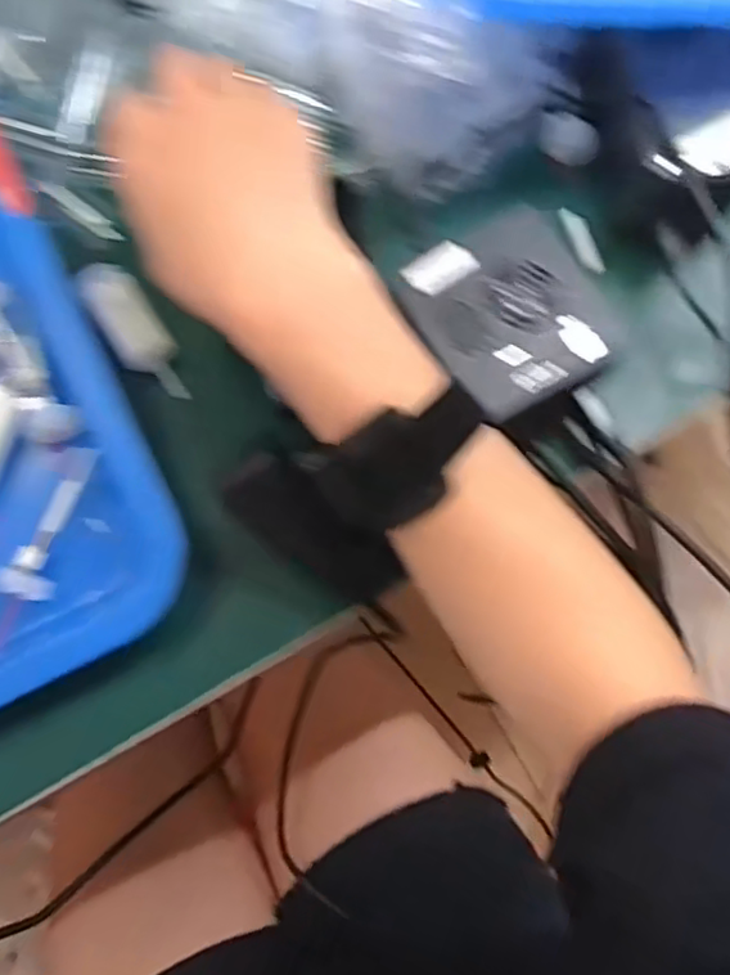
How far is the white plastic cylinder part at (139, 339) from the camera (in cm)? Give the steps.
Edge pixels: (94, 263), (178, 399)
Physical size ≈ 7.0 cm
Size in pixels = sqrt((178 - 94)^2 + (399 - 263)^2) = 160 px
Focal length ≈ 770 px
Distance = focal length * physical size / size in pixels = 770 * 7.0 / 160 = 33.7 cm
